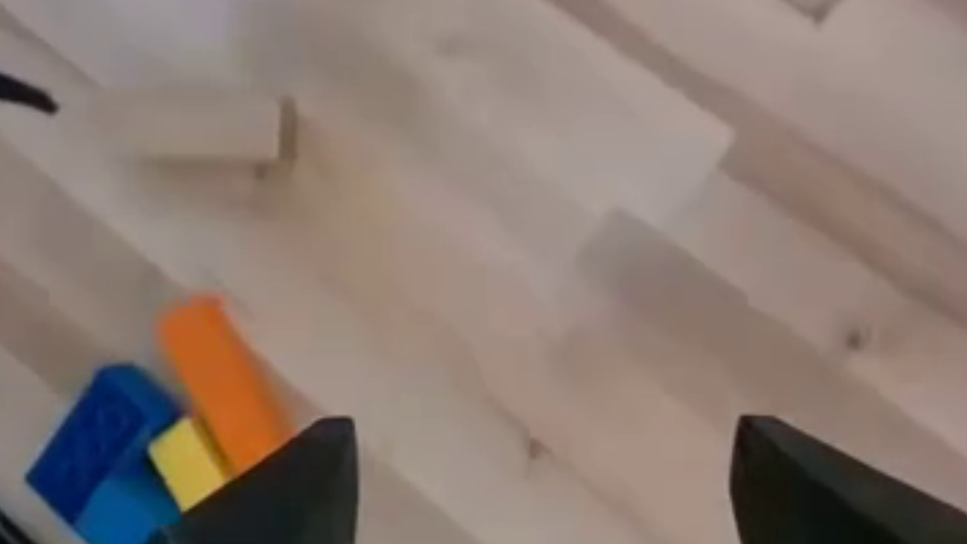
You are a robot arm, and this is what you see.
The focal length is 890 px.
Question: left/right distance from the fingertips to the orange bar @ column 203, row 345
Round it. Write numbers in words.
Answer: Left twelve centimetres

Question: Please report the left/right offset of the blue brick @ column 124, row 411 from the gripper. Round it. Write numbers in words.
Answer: Left sixteen centimetres

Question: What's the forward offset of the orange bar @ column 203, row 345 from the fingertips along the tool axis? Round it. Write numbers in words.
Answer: Twenty-three centimetres

